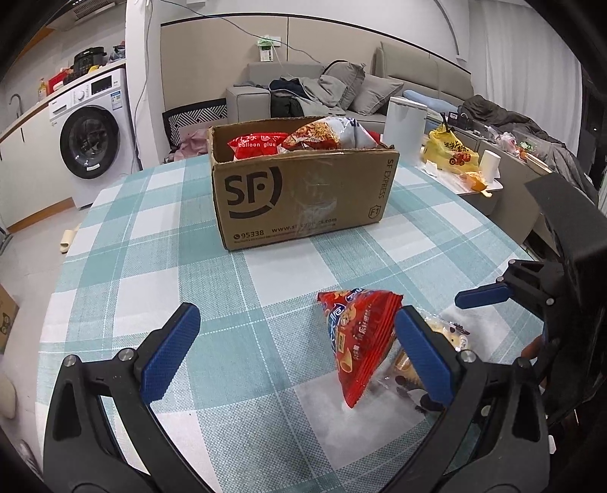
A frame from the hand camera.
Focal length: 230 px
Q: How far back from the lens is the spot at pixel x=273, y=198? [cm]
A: 29.3 centimeters.
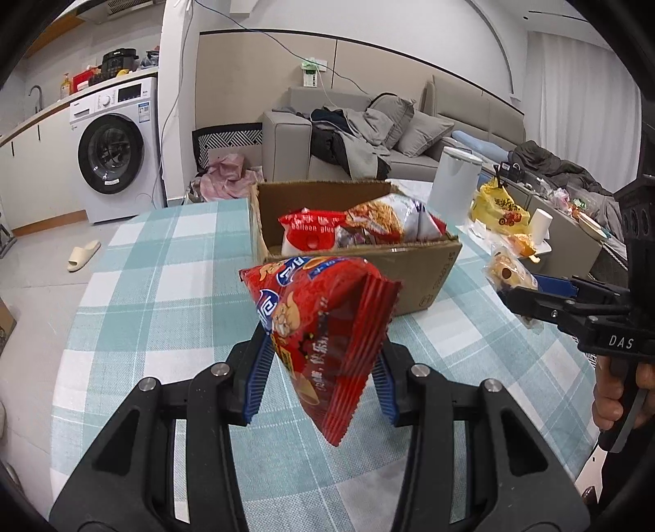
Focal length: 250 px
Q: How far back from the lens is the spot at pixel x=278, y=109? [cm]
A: 207.6 centimeters.
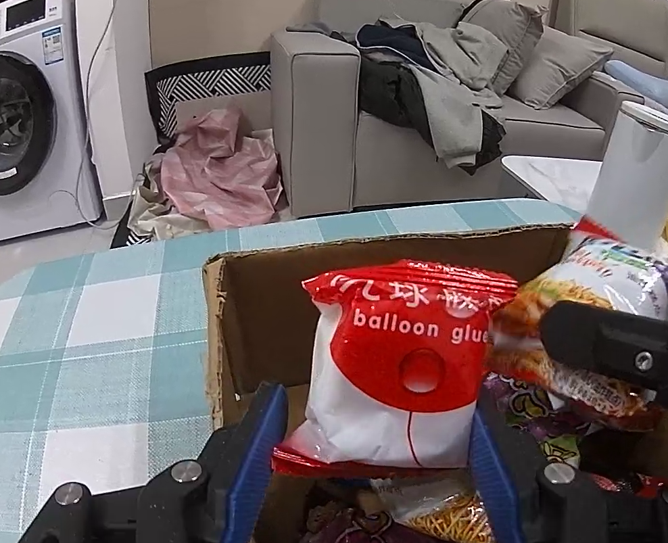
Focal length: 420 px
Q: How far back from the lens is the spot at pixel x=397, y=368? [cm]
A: 10.5 centimeters.
